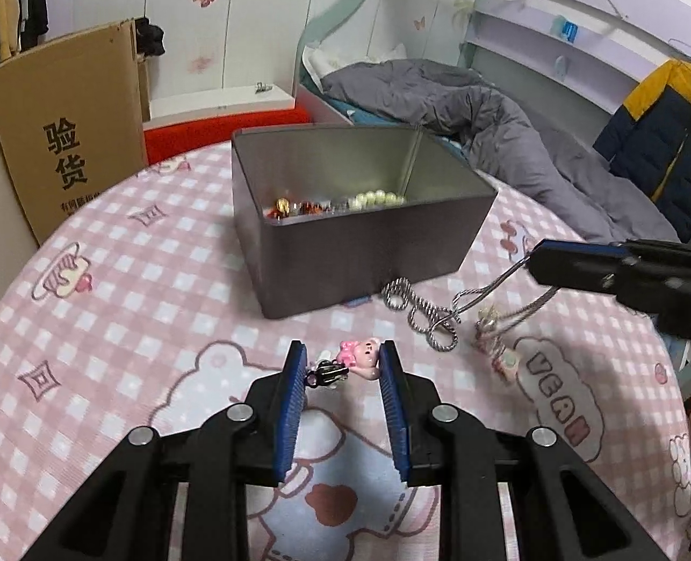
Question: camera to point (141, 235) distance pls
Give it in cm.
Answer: 20.0 centimeters

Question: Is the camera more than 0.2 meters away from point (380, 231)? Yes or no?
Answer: no

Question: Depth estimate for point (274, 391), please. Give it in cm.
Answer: 9.1 centimeters

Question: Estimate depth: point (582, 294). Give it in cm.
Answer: 23.9 centimeters

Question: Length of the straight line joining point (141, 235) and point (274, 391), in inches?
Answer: 6.9 inches

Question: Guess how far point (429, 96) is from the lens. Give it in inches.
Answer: 44.6 inches

